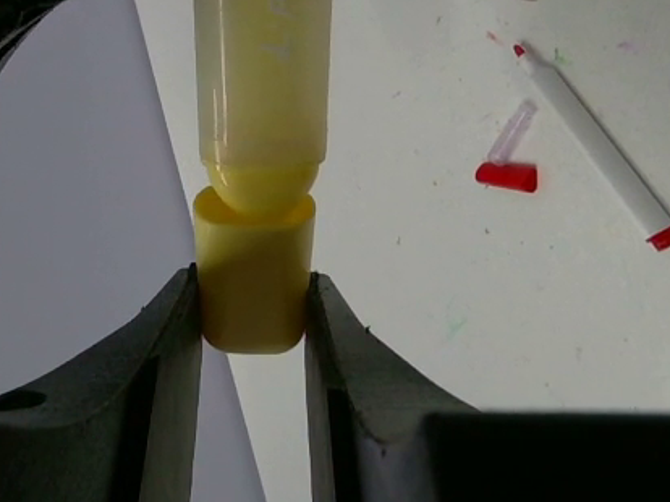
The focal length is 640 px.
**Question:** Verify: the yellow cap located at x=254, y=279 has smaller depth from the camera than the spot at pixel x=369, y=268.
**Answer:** Yes.

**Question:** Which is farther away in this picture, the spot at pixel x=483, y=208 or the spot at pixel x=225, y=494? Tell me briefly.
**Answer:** The more distant is the spot at pixel x=225, y=494.

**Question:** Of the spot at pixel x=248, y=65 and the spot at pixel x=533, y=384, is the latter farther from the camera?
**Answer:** Yes.

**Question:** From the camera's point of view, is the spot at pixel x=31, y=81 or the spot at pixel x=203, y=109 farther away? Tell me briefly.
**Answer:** Looks like the spot at pixel x=31, y=81.

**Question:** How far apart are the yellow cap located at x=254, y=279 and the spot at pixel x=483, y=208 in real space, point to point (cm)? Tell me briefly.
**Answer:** Somewhere around 24.8cm.

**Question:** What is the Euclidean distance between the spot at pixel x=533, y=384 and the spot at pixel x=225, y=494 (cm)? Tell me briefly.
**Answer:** It comes to 47.5cm.

